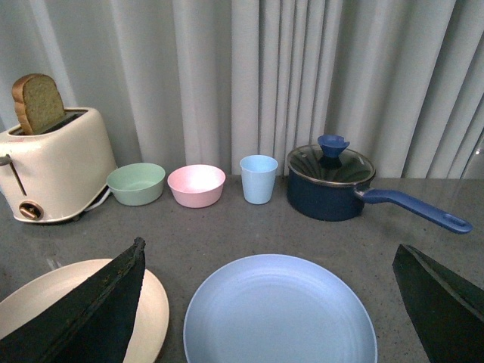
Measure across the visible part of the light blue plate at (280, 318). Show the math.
Actual size ≈ 21.9 cm
Edge pixels: (187, 308), (365, 308)
Apparent size = 365 - 187 = 178 px
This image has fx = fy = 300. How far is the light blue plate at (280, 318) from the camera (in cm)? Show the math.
Depth = focal length × actual size / apparent size = 300 × 21.9 / 178 = 36.9 cm
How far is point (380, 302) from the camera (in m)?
0.41
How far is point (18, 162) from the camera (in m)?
0.47
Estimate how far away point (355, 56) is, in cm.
59.2
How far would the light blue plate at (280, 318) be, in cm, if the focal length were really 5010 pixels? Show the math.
Depth = focal length × actual size / apparent size = 5010 × 21.9 / 178 = 616.4 cm
